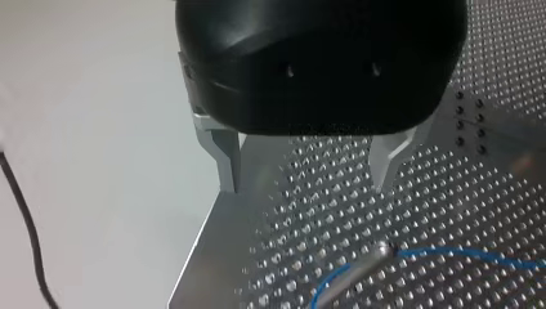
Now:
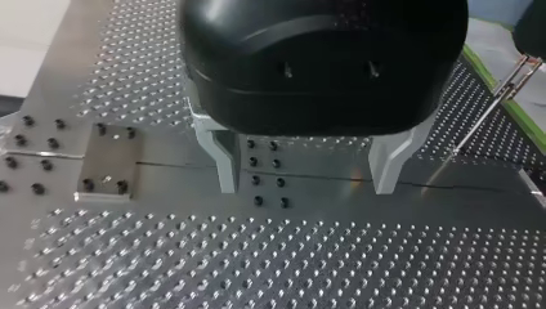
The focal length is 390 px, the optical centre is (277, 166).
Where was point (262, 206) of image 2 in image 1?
[461, 147]
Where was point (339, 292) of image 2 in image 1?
[515, 232]
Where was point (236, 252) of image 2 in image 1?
[435, 173]
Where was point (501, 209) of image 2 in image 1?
out of view
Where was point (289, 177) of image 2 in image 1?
[488, 131]
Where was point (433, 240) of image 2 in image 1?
out of view
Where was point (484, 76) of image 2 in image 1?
out of view
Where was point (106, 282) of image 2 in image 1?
[343, 159]
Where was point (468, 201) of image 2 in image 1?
out of view
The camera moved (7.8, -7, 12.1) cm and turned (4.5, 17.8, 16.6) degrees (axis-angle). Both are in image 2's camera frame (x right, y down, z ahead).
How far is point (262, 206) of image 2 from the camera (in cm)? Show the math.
Match in image 1: (461, 147)
Lens distortion: small
Corrected for the turn = (461, 147) rotated by (-4.5, -17.8, -16.6) degrees = (322, 147)
Disparity in x = 322 - 262 = 60 px
Pixels from centre = 322 - 277 = 45 px
Depth = (focal length * move right - pixels from centre * move ahead) / disparity = (390 * 7.8 - 45 * 12.1) / 60 = (3042 - 544.5) / 60 = 2497.5 / 60 = 41.6 cm
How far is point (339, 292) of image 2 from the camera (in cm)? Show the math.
Match in image 1: (515, 232)
Lens distortion: small
Corrected for the turn = (515, 232) rotated by (-4.5, -17.8, -16.6) degrees = (386, 207)
Disparity in y = 207 - 292 = -85 px
Pixels from centre = 207 - 166 = 41 px
Depth = (focal length * move down - pixels from centre * move ahead) / disparity = (390 * (-7) - 41 * 12.1) / (-85) = (-2730 - 496.1) / (-85) = -3226.1 / (-85) = 38.0 cm
